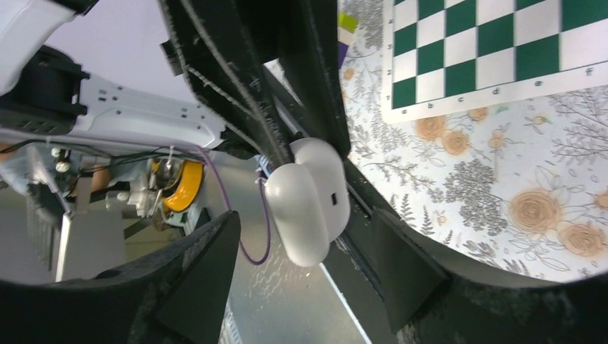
Input: What's the along-axis gap between the gripper tips and the chessboard at column 477, row 53 in inches?
Output: 9.6 in ahead.
Input: Test item: indicate whether the chessboard at column 477, row 53 is located left or right of the gripper.
Output: Looks like right.
Input: How far apart are the jaw tips and the charging case at column 307, row 193 in inches?
Output: Estimated at 0.4 in.
